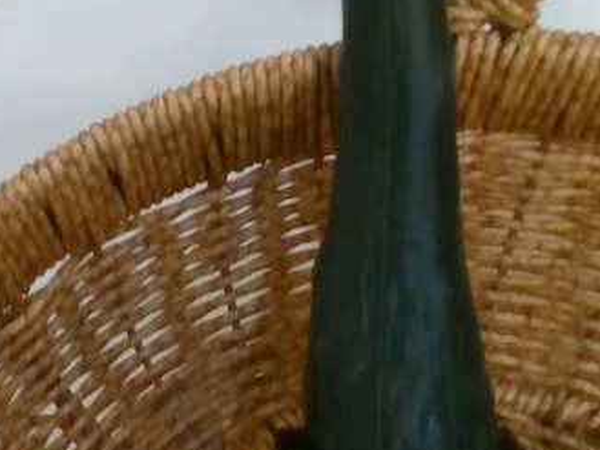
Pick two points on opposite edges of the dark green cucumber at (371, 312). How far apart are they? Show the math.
Physical size ≈ 2.5 cm
Endpoints: (311, 320), (472, 301)
Size in the image = √((472 - 311)² + (320 - 301)²) = 162 px
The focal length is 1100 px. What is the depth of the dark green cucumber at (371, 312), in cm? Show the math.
Distance = focal length × physical size / size in the image = 1100 × 2.5 / 162 = 17.0 cm
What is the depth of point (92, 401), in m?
0.243
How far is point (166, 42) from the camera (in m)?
0.357
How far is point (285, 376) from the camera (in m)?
0.256
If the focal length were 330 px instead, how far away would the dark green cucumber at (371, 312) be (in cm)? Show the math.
Distance = focal length × physical size / size in the image = 330 × 2.5 / 162 = 5.1 cm
